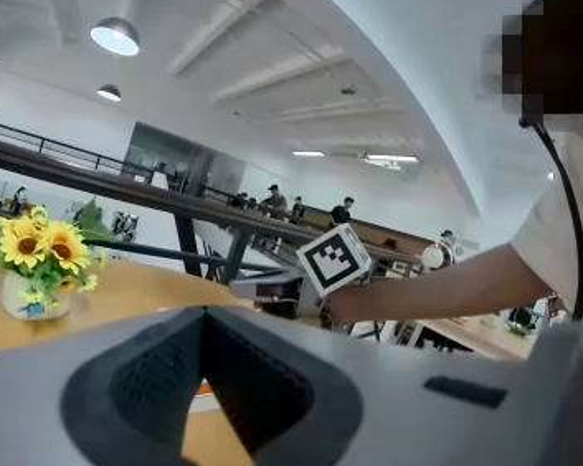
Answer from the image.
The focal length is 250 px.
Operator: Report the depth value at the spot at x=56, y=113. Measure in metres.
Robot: 3.229 m
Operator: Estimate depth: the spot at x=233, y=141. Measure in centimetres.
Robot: 586.3 cm
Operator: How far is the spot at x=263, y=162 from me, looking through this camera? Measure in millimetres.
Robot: 6333 mm
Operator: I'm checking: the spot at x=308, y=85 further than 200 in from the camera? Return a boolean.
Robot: False
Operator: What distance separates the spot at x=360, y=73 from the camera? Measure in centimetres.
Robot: 338.3 cm
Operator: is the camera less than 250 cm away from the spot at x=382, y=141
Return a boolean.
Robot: False
